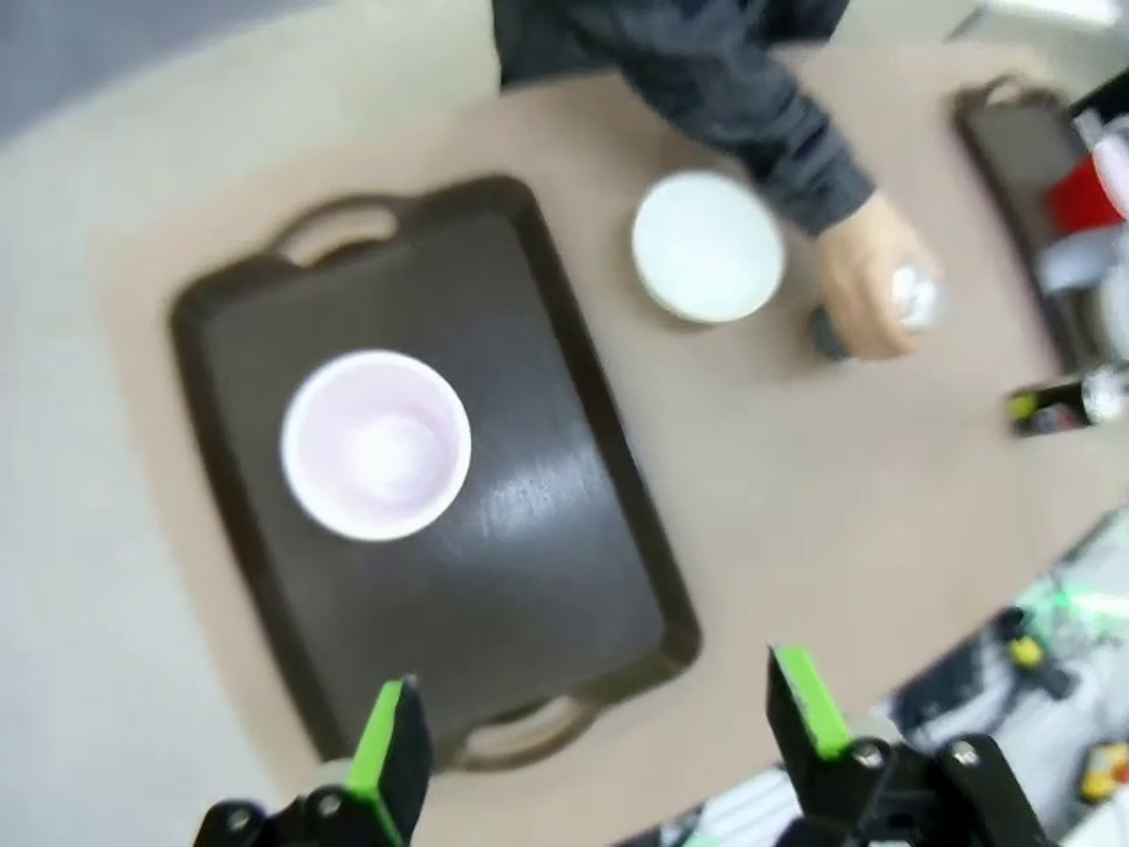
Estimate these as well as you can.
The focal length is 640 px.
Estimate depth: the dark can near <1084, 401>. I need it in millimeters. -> 416
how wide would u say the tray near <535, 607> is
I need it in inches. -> 11.4
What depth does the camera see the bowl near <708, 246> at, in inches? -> 17.6
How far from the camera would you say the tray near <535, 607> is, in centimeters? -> 45.3
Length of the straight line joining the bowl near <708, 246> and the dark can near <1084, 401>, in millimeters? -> 364
